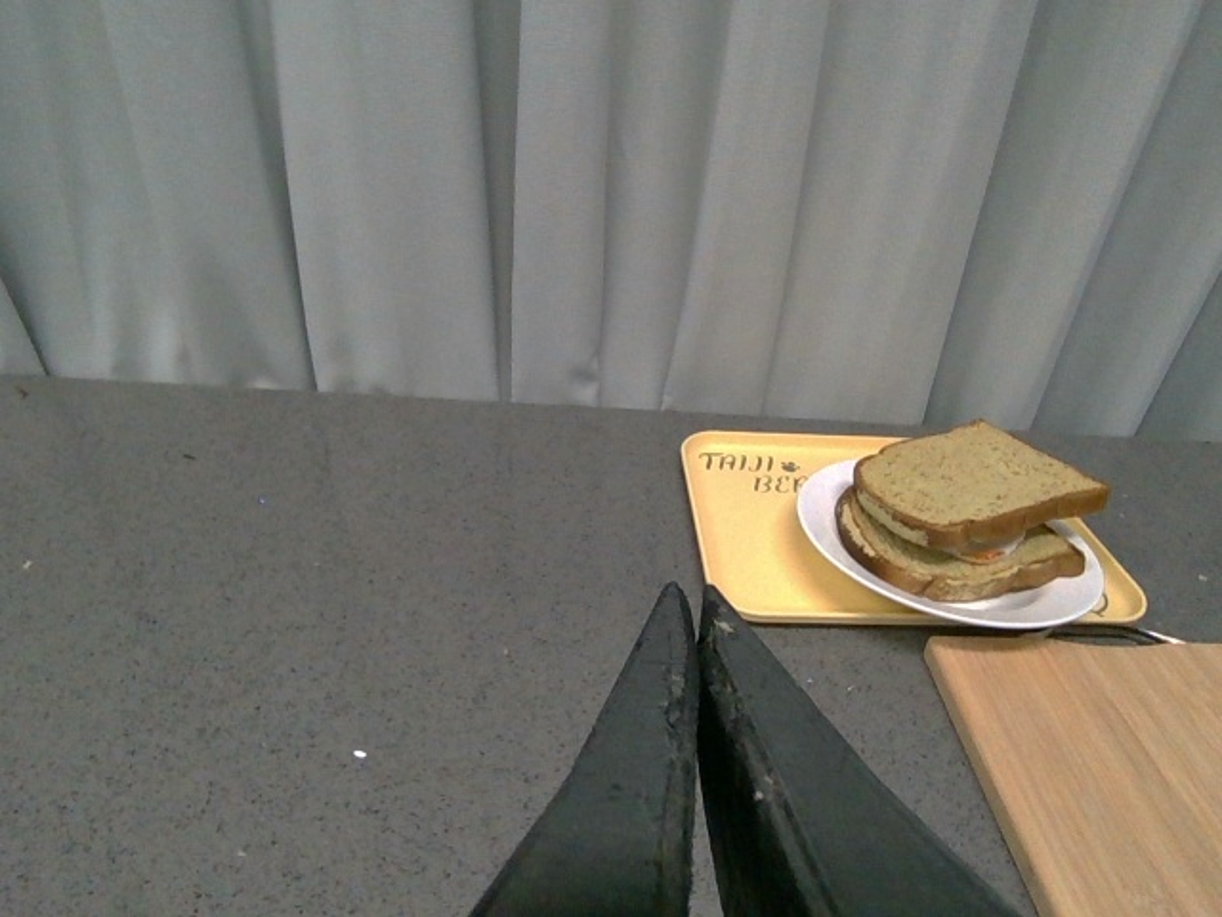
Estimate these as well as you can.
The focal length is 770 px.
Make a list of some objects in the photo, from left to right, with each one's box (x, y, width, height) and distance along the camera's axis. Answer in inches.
1. gray curtain: [0, 0, 1222, 439]; 25.2 in
2. yellow tray: [682, 430, 466, 197]; 24.7 in
3. white plate: [798, 460, 306, 170]; 19.1 in
4. sandwich: [836, 420, 273, 182]; 19.2 in
5. wooden cutting board: [926, 636, 296, 281]; 15.8 in

